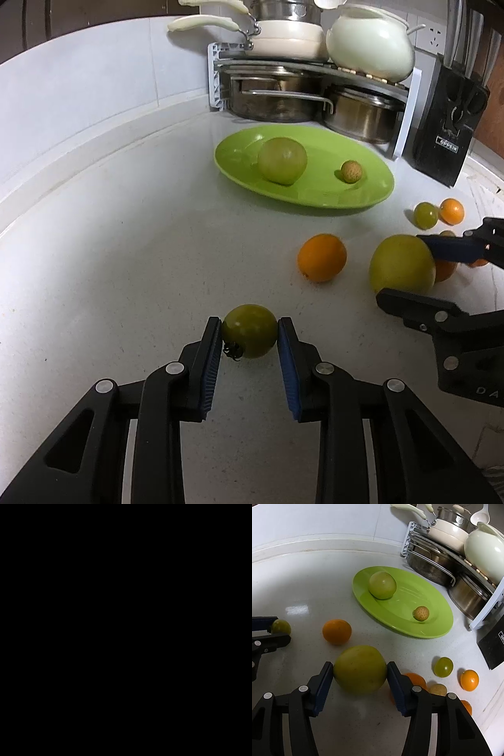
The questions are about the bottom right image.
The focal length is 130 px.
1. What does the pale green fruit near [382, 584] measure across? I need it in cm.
Maybe 5.0 cm.
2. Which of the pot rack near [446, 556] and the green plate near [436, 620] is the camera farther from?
It's the pot rack.
